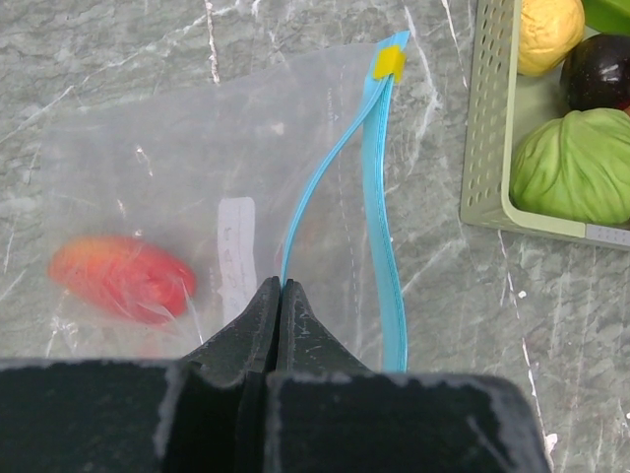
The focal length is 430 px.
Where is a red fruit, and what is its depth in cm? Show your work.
Pixel: (117, 271)
Edge pixels: (64, 244), (186, 306)
Apparent size = sqrt((186 - 64)^2 + (306 - 244)^2) = 137 px
Real size ≈ 10.8 cm
Depth = focal length * real size / apparent size = 430 * 10.8 / 137 = 33.9 cm
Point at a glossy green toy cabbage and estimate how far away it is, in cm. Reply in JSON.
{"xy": [584, 171], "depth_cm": 30.2}
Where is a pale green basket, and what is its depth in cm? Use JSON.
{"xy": [526, 101], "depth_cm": 39.2}
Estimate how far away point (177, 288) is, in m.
0.337
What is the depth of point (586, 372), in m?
0.371
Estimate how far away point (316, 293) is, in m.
0.352
